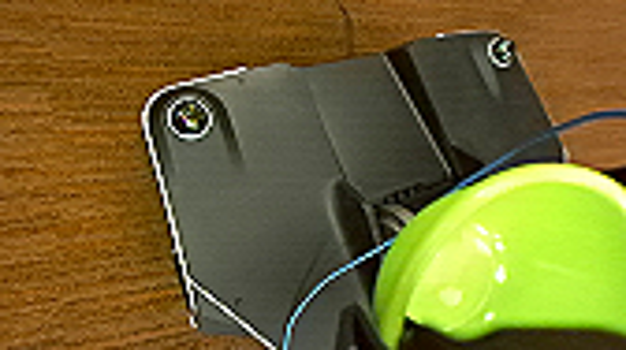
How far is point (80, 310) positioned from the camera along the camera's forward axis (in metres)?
0.608

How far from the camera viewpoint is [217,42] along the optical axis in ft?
2.269

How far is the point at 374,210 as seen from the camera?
16.73 inches

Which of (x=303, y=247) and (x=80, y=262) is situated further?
(x=80, y=262)

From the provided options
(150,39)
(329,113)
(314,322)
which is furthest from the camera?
(150,39)

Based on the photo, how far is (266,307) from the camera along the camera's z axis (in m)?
0.400

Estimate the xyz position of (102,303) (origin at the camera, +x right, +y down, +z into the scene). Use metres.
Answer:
(-0.387, 0.237, 0.620)

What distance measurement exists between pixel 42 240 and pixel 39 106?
0.778 feet

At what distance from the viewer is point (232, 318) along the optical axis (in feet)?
1.282

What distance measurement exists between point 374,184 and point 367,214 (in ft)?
0.324

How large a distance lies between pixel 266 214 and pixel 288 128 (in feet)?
0.404

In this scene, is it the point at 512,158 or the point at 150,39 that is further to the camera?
the point at 150,39

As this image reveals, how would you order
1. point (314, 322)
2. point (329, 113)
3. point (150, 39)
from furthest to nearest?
point (150, 39) > point (329, 113) > point (314, 322)

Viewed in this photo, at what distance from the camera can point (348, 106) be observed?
1.783ft

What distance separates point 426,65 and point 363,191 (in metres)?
0.244

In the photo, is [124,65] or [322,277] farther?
[124,65]

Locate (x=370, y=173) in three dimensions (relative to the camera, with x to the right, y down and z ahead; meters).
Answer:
(0.087, -0.003, 0.512)

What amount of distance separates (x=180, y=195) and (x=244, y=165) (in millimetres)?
85

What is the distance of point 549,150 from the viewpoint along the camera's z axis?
59.0 centimetres

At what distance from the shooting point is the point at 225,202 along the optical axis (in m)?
0.422

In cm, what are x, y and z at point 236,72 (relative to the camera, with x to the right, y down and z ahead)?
(-10.7, -14.4, 47.4)

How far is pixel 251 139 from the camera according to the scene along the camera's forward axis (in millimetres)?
450

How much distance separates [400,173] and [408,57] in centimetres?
19.7
